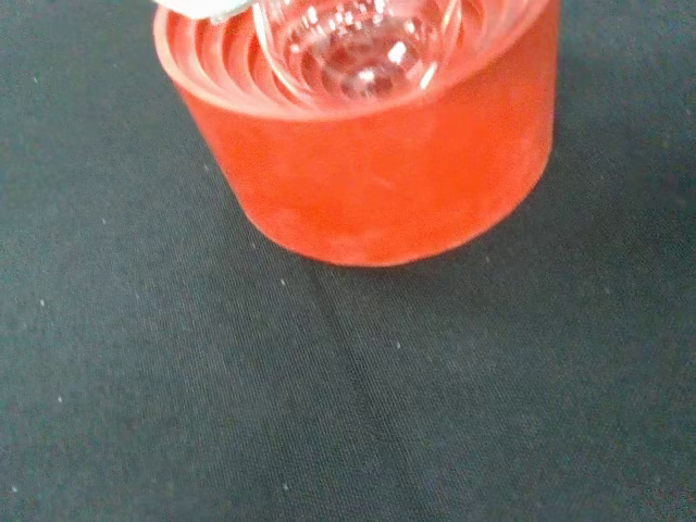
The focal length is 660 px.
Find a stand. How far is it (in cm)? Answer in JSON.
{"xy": [375, 162], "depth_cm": 13.6}
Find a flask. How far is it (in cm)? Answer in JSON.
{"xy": [359, 45], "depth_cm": 15.7}
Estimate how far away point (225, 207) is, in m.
0.189
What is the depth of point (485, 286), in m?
0.156
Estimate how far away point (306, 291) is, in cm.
16.6
